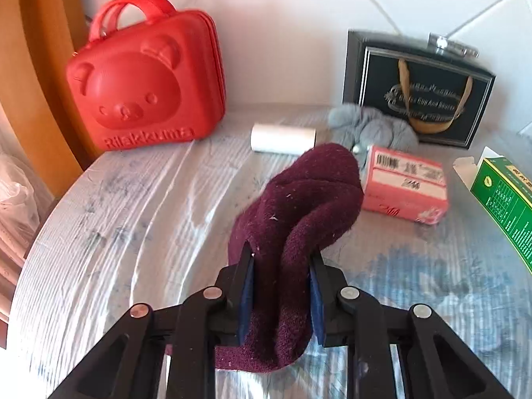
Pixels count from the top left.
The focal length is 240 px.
* **the white roll length:** 0.10 metres
* **the white roll grip opening:** 0.04 metres
* **farther from camera (the black gift box at pixel (x=389, y=72) vs the small pink box at pixel (x=405, y=186)):** the black gift box
